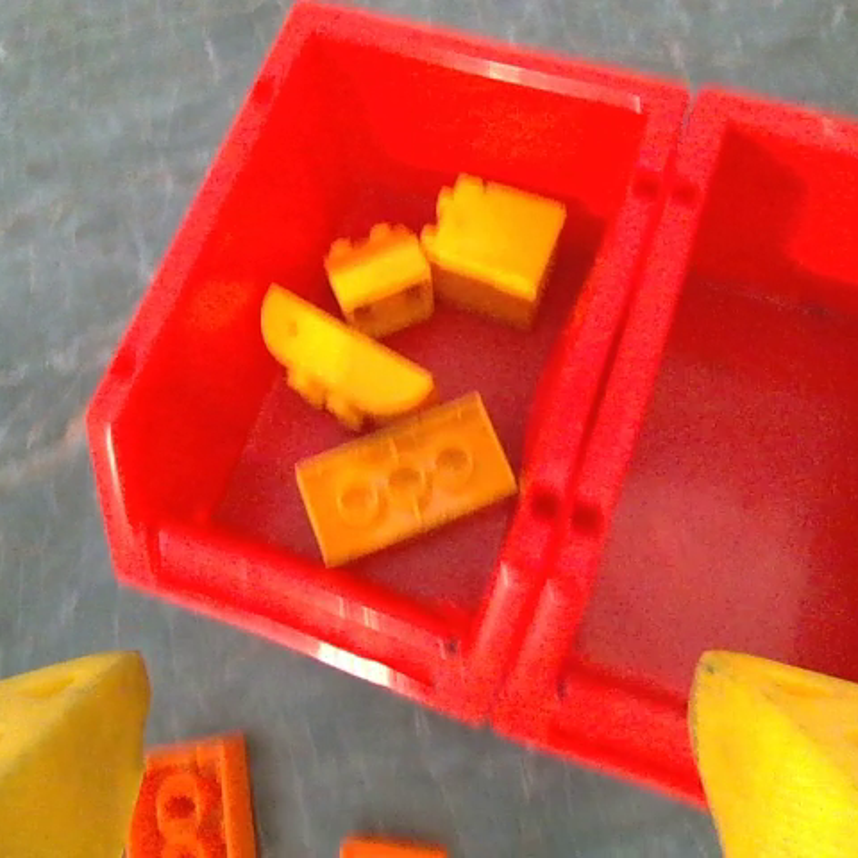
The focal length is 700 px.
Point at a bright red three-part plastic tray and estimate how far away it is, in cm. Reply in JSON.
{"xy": [735, 410], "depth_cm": 24.0}
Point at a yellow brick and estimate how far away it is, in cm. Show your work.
Location: (388, 487)
Edges: (310, 518), (497, 442)
Size in the image = √((497 - 310)² + (518 - 442)²) = 202 px
Physical size ≈ 6.4 cm
Depth = focal length · physical size / size in the image = 700 · 6.4 / 202 = 22.2 cm
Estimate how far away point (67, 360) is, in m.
0.27
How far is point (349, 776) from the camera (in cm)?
22.1
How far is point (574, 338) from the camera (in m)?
0.18
